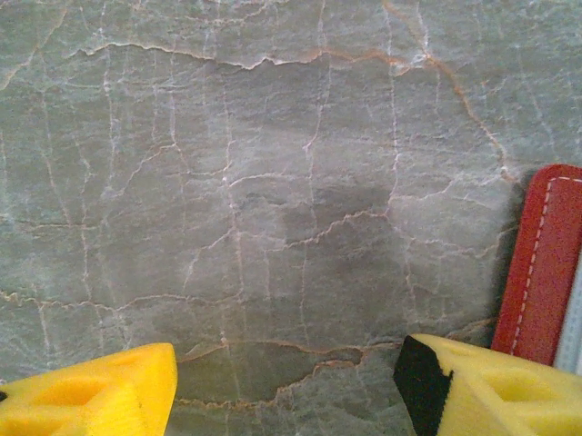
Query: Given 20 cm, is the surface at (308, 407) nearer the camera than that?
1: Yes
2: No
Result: 1
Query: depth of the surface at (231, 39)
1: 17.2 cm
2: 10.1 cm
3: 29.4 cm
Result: 2
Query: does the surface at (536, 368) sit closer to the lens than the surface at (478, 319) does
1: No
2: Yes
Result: 2
